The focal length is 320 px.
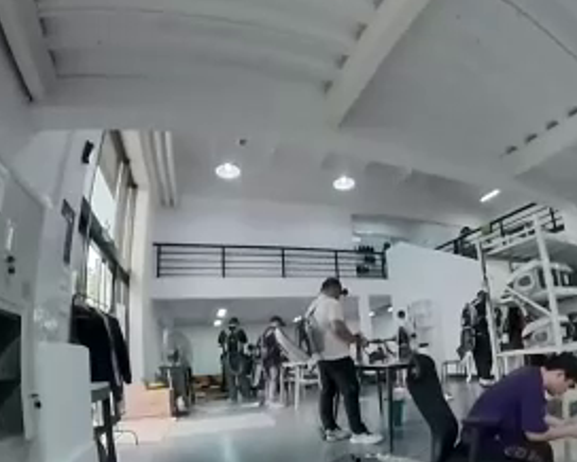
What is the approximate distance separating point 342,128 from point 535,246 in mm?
1750

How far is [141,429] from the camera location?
3.580 meters

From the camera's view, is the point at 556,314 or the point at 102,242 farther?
the point at 102,242

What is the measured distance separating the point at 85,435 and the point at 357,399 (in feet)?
7.183

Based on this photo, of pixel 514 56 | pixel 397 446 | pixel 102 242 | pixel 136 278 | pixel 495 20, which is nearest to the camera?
pixel 495 20

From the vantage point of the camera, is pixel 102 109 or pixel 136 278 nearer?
pixel 102 109

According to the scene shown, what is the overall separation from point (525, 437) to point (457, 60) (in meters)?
2.320

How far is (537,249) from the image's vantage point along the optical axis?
210.8cm

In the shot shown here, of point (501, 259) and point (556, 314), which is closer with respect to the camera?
point (556, 314)

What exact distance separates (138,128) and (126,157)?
4.105 metres

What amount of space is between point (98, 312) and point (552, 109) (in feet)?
13.731

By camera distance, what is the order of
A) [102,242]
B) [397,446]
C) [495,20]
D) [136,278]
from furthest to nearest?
1. [136,278]
2. [102,242]
3. [397,446]
4. [495,20]

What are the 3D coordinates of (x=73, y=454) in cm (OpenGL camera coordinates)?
(-100.8, -91.3, -109.8)

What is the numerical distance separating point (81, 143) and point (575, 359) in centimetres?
402.0

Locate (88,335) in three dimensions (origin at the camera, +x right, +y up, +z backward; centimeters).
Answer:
(-174.1, -81.0, -248.9)

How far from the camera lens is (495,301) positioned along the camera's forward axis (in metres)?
2.246

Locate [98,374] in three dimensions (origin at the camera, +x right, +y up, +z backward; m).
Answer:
(-1.642, -1.112, -2.385)

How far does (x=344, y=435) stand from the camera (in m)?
2.525

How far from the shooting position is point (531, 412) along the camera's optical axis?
1.185 meters

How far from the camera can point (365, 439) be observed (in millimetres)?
2331

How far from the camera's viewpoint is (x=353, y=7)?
5.235 ft

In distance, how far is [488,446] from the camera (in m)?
1.227

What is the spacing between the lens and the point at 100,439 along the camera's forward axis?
6.335 ft
